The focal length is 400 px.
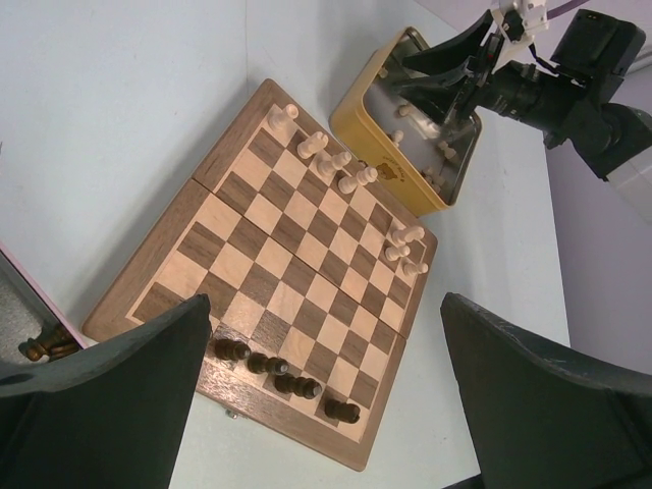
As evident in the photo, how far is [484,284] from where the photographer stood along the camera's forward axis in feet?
1.972

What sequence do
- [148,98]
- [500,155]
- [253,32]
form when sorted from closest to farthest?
[148,98], [253,32], [500,155]

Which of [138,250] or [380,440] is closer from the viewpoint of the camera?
[138,250]

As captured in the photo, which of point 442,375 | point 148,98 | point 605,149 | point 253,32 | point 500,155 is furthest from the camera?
point 500,155

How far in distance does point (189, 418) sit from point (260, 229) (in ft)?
0.550

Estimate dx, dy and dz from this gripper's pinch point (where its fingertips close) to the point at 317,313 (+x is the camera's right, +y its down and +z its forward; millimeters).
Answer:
(-10, 45, 233)

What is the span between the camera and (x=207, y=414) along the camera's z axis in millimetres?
330

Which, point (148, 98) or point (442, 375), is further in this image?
point (442, 375)

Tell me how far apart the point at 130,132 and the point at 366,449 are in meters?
0.364

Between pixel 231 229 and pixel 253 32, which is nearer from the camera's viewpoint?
pixel 231 229

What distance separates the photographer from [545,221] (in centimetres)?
76.2

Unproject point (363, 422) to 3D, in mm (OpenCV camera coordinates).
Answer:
(34, 174, 395)

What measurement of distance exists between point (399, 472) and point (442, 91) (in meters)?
0.434

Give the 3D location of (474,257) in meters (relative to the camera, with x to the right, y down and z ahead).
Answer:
(0.218, 0.015, 0.598)

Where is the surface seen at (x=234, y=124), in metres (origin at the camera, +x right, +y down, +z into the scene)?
(-0.087, -0.112, 0.364)

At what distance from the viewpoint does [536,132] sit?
2.635 feet

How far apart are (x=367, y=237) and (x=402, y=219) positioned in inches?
2.60

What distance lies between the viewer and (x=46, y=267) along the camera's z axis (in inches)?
11.08

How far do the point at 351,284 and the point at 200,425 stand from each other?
190 mm

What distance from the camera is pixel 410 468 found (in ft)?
1.485

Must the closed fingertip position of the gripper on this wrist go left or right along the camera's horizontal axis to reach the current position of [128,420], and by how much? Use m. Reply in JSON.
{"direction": "left", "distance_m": 0.044}

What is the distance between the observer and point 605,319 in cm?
75.6

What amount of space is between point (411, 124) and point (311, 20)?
0.187 meters

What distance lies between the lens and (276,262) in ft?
1.199

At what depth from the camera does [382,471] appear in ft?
1.405

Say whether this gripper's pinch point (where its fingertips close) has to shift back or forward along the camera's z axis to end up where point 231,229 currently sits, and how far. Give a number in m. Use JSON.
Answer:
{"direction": "forward", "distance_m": 0.195}

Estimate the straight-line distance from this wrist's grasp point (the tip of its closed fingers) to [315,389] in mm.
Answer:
185
